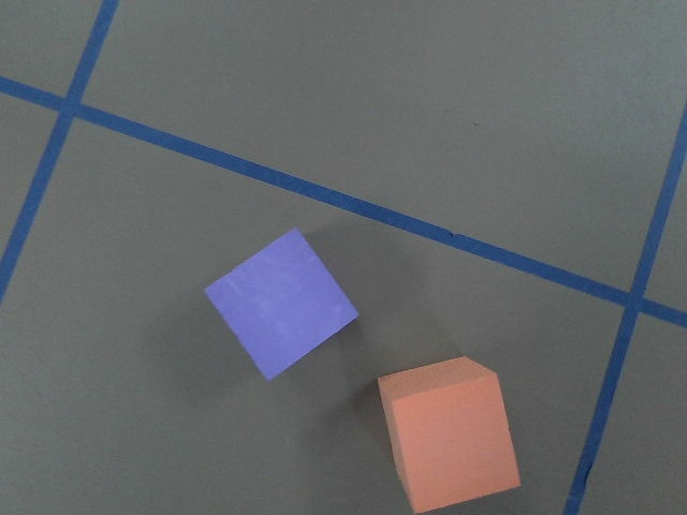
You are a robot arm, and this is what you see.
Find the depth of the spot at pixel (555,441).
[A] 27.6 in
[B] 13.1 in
B

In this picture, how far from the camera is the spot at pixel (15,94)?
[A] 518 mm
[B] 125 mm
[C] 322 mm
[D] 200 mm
C

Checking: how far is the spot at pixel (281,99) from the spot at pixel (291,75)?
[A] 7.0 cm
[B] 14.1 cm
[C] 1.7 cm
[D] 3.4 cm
C

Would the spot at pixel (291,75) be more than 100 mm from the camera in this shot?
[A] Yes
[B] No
A

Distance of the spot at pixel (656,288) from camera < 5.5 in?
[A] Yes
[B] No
B

